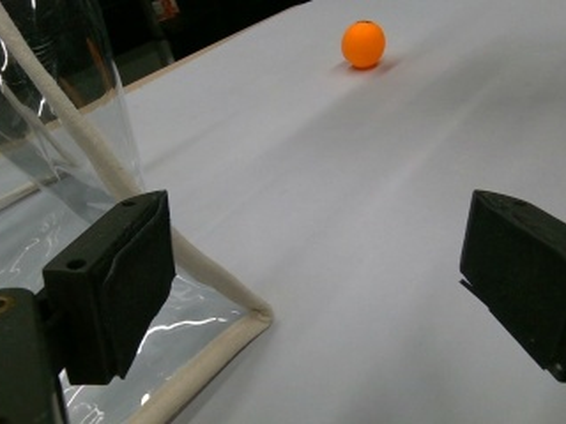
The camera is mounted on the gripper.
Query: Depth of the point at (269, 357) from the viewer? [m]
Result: ~0.157 meters
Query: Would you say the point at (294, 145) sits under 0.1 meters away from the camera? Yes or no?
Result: no
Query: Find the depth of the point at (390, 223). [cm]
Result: ~20.3 centimeters
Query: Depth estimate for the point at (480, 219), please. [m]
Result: ~0.091 meters
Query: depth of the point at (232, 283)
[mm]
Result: ~158 millimeters
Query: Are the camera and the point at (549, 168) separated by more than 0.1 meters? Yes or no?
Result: yes
